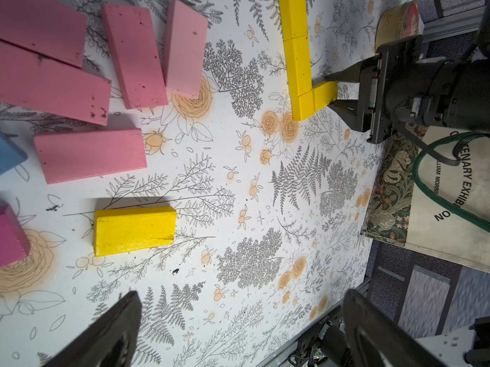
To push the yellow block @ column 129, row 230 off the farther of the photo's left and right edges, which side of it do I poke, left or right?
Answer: left
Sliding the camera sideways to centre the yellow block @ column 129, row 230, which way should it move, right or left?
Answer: left
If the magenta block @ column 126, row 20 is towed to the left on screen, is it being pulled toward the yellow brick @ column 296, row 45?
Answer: no
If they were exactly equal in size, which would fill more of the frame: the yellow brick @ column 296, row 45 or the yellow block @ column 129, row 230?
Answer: the yellow block
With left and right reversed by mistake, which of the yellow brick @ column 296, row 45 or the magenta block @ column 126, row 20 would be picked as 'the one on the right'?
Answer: the magenta block
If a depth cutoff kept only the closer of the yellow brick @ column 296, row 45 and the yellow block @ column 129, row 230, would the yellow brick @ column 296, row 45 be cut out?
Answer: yes
